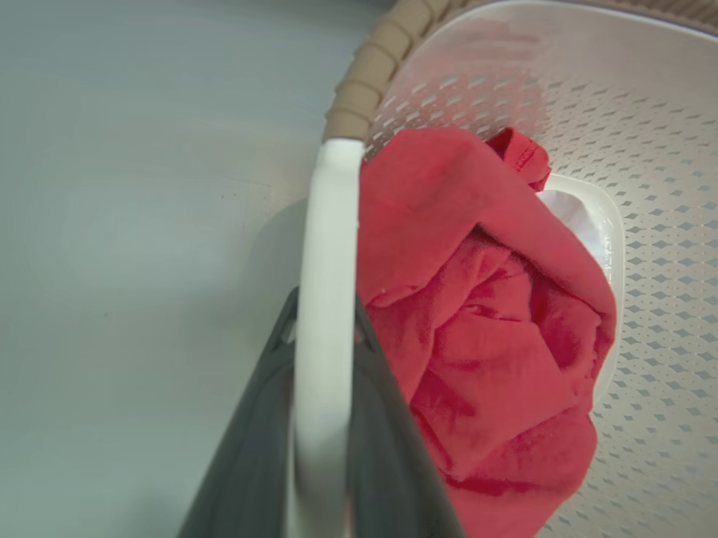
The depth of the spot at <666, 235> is 25.0 cm.
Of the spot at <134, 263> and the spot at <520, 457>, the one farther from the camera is the spot at <134, 263>.
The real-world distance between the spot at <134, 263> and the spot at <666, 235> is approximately 32.0 cm.
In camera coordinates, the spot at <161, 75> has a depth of 17.5 cm.
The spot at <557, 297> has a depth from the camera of 16.2 cm.
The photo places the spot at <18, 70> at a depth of 15.0 cm.
